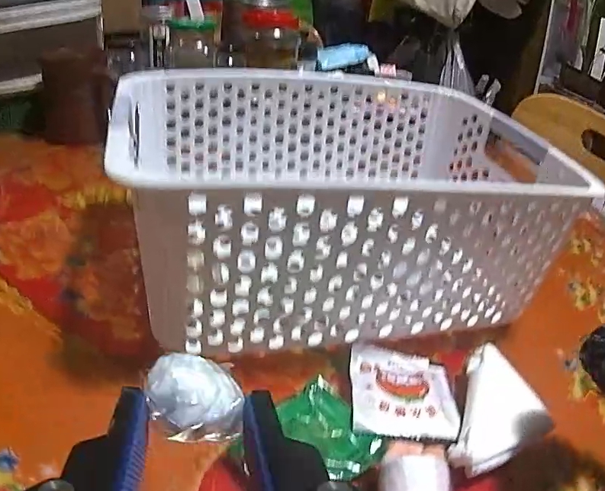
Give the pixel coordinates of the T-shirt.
I don't see any T-shirt in this image.
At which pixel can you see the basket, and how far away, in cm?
(x=344, y=226), 21cm
